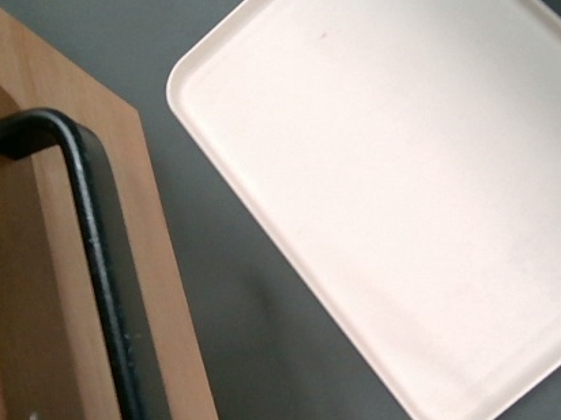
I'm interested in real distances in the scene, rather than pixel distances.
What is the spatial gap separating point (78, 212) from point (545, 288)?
0.313m

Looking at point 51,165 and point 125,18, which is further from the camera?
point 125,18

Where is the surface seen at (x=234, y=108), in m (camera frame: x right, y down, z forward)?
(-0.037, -0.084, 0.453)

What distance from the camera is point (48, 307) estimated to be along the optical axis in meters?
0.178

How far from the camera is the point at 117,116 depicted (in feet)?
1.057

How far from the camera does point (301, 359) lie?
392 millimetres

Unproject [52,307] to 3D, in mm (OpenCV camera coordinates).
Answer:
(-75, 33, 180)

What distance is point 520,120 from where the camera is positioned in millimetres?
377

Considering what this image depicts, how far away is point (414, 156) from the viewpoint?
39.7 centimetres

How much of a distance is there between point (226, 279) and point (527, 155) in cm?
24.9

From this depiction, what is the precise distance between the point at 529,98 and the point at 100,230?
13.30 inches

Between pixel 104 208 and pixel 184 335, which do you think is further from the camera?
pixel 184 335

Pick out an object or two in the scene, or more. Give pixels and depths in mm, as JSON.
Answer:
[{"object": "black bar", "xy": [116, 321], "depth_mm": 141}]

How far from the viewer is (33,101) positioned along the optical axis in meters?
0.231

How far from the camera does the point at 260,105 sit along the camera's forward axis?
17.57 inches

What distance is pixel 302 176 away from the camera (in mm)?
421

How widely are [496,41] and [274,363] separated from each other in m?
0.301

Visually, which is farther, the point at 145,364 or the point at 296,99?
the point at 296,99
